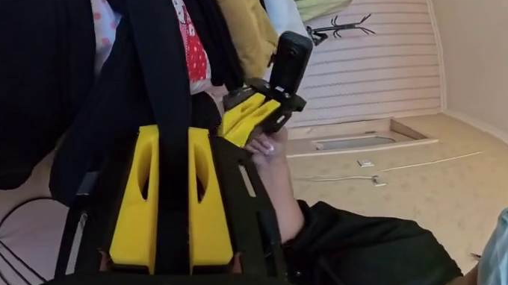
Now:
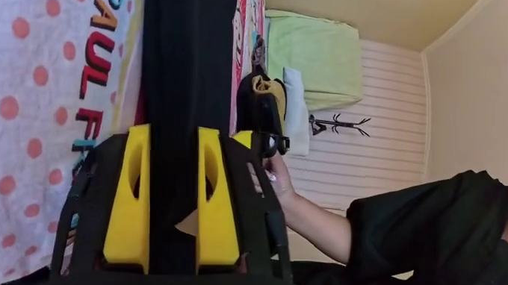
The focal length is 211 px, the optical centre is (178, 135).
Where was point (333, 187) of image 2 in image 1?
[351, 97]
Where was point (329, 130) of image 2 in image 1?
[330, 38]
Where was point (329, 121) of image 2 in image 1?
[328, 28]
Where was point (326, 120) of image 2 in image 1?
[324, 27]
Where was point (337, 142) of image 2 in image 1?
[343, 49]
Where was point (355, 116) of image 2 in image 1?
[354, 16]
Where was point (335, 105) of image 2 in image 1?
[329, 9]
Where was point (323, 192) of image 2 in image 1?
[342, 106]
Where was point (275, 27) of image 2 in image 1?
out of view
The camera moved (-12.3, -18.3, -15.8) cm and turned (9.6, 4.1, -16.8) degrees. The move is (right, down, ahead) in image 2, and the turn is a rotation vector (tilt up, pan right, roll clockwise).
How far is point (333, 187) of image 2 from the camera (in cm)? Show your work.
Match in image 1: (351, 97)
Lens distortion: too large to triangulate
Depth ≈ 228.5 cm
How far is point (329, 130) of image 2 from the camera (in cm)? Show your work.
Match in image 1: (330, 38)
Lens distortion: too large to triangulate
Depth ≈ 228.0 cm
